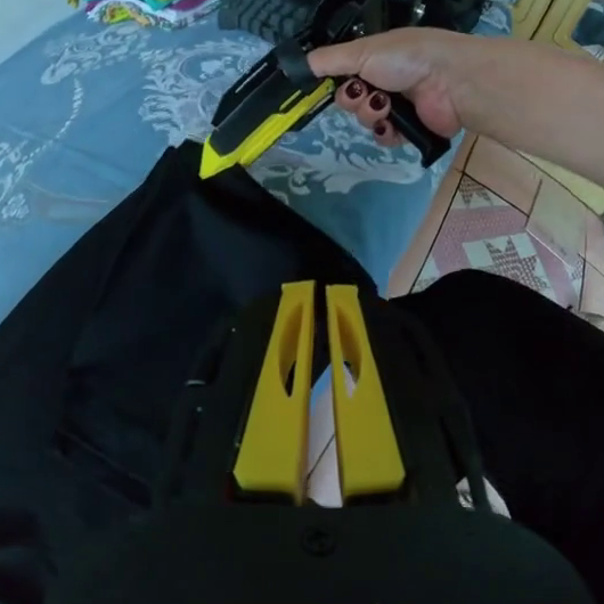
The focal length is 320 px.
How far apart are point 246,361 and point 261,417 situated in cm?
1.9

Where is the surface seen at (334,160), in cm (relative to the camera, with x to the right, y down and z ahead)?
(3.7, -16.8, 35.6)

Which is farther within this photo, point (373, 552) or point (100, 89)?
point (100, 89)

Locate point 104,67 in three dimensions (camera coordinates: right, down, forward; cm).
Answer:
(-37.6, -43.2, 43.4)

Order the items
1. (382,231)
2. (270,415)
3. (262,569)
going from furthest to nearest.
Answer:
(382,231) > (270,415) > (262,569)

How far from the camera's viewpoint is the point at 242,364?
0.290 ft

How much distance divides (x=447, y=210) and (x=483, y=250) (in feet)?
0.658

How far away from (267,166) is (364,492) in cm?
35.3

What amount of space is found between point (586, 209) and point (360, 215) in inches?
67.87

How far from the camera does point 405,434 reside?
69 mm

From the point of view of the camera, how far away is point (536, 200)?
116.7cm

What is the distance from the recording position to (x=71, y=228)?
1.045ft

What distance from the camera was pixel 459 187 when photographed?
1127 mm

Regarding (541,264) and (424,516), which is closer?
(424,516)

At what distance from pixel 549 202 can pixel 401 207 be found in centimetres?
137.1

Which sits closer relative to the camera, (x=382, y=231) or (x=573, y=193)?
(x=382, y=231)

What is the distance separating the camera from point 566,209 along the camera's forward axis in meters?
1.183

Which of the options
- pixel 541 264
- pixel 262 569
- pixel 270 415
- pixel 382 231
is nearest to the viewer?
pixel 262 569

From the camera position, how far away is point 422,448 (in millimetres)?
66

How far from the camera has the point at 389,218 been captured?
34.7 cm

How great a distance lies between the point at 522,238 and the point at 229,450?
138.4cm

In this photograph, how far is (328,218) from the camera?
328 mm

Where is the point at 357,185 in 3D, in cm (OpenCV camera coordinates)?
(6.2, -13.2, 34.4)
